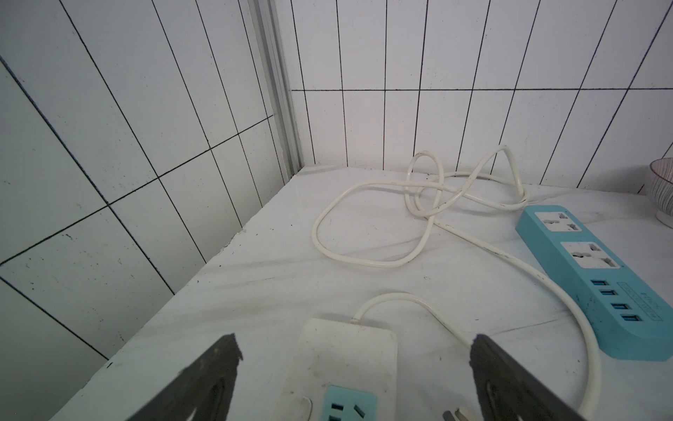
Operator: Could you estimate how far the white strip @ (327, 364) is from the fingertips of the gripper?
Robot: 85 mm
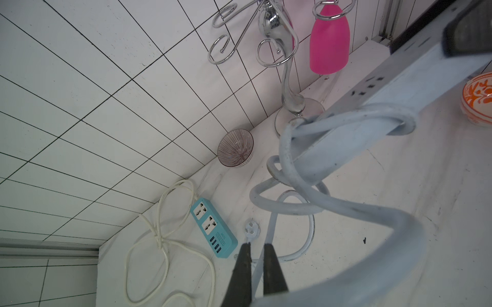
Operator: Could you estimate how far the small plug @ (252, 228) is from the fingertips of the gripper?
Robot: 338 mm
